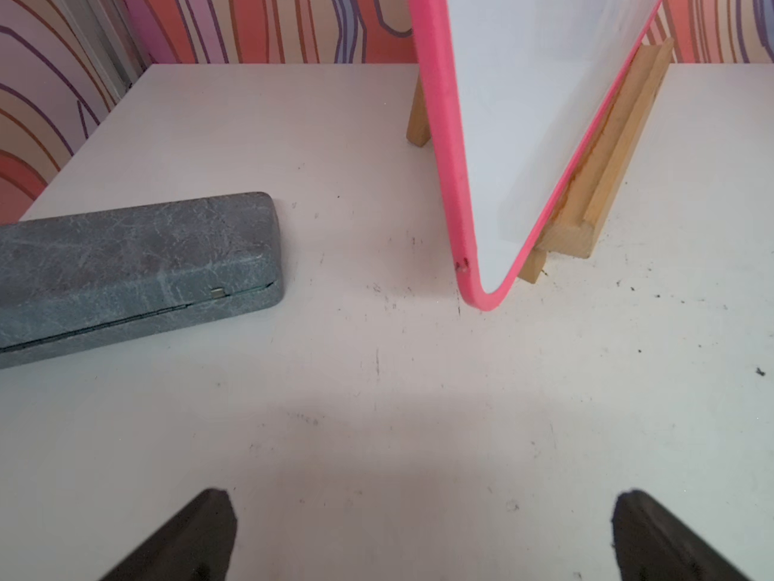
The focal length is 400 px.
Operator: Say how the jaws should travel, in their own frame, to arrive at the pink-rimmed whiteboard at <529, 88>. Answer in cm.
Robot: Measured from the fingertips in the gripper's own frame, the pink-rimmed whiteboard at <529, 88> lies 3.3cm right, 8.3cm up and 7.2cm forward.
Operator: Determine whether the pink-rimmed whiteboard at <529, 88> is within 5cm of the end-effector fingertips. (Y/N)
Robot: N
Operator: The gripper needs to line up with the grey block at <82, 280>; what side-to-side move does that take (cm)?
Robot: 15.0cm left to line up with the grey block at <82, 280>.
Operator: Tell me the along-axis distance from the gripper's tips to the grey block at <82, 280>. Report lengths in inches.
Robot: About 3.8in, forward only.
